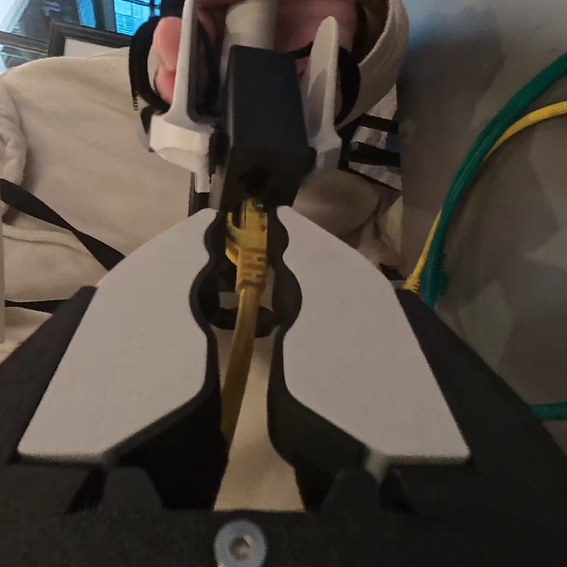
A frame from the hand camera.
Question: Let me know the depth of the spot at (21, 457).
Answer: 6 cm.

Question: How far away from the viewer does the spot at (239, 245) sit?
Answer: 13 cm.

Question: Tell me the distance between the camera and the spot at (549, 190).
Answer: 22 cm.

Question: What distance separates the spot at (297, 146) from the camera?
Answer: 13 cm.

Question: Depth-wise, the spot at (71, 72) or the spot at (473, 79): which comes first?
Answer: The spot at (473, 79).

